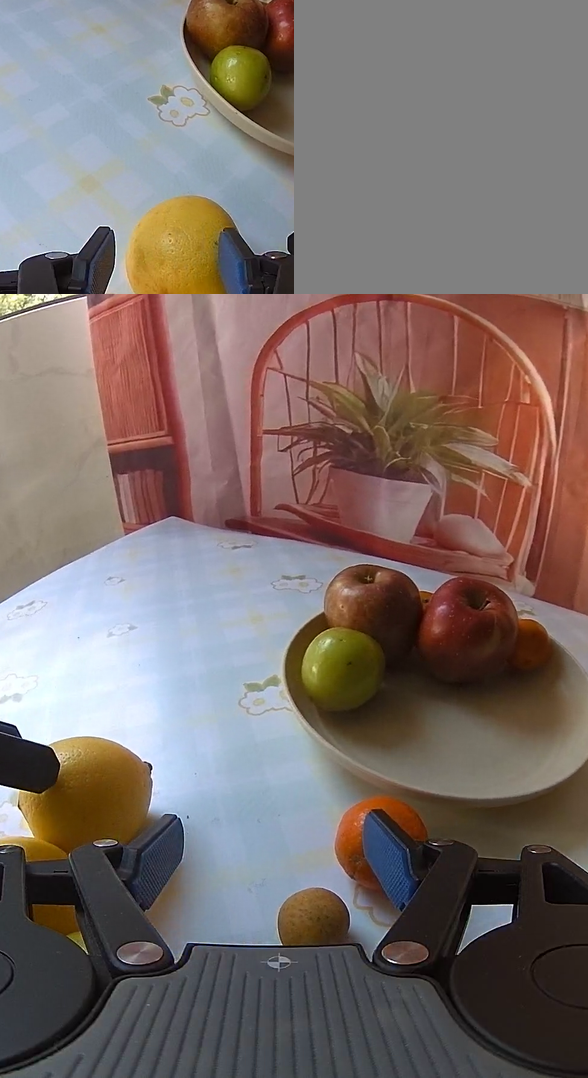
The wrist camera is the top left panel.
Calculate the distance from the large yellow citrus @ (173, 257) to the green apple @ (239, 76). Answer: Around 0.157 metres
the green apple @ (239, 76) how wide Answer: Around 0.047 metres
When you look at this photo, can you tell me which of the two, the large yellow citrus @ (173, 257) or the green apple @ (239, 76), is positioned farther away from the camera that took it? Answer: The green apple
